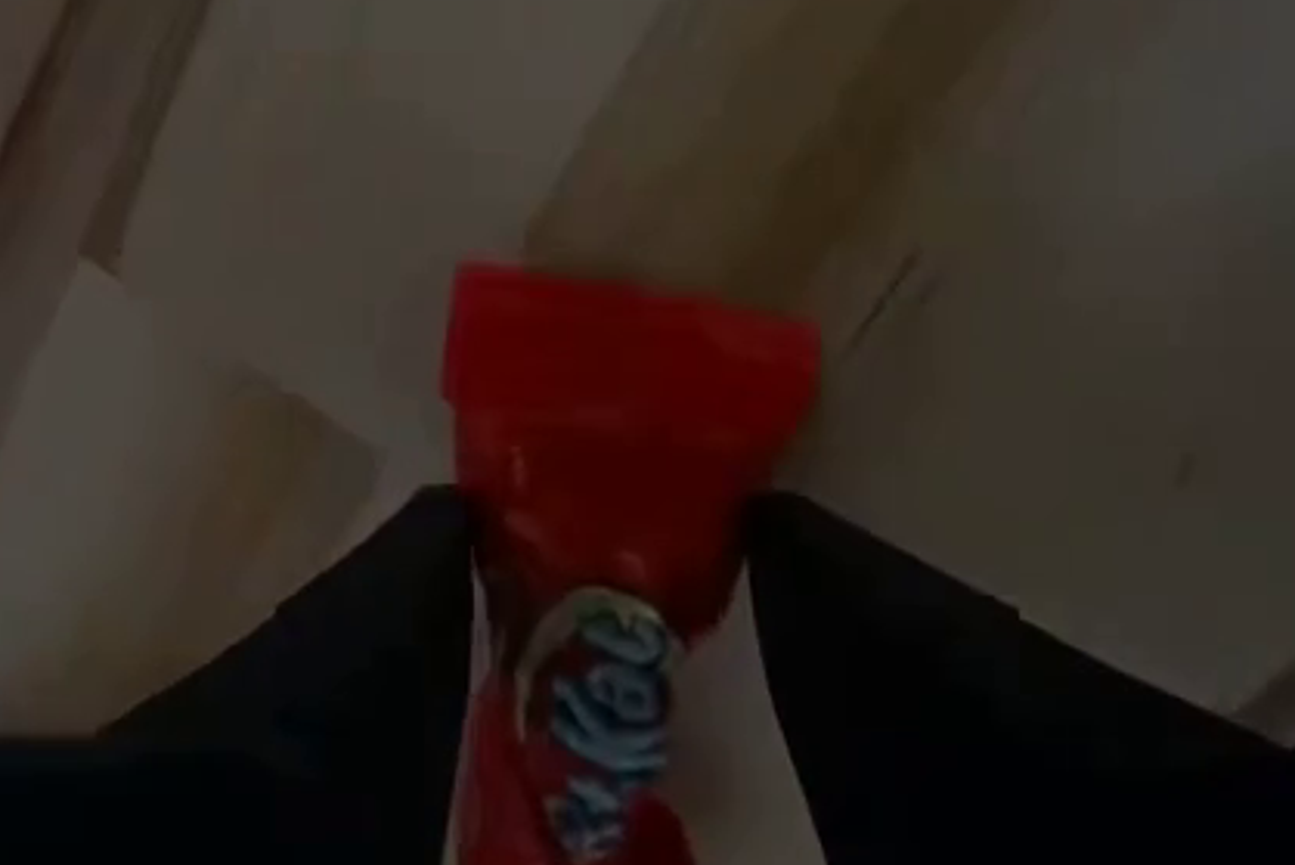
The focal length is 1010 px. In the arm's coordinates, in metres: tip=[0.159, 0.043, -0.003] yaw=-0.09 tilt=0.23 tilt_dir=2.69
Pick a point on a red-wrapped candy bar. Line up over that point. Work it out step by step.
Red-wrapped candy bar: pixel (599, 612)
Spot straight below the gripper: (623, 543)
Error right in the picture ~ -0.001 m
Error up in the picture ~ 0.000 m
Picture right, in the arm's axes = (cos(yaw), sin(yaw)) = (cos(-0.09), sin(-0.09)) = (0.996, -0.090)
Picture up, in the arm's axes = (-sin(yaw), cos(yaw)) = (0.090, 0.996)
Move = error right * picture right + error up * picture up = -0.001 * (0.996, -0.090) + 0.000 * (0.090, 0.996) = (-0.001, 0.000) m
New position = tip + move = (0.159, 0.043) + (-0.001, 0.000) = (0.158, 0.043) m
Distance to move = sqrt((-0.001)**2 + 0.000**2) = 0.001 m
Lined up already (within 0.02 m)? 0.001 < 0.02, so yes
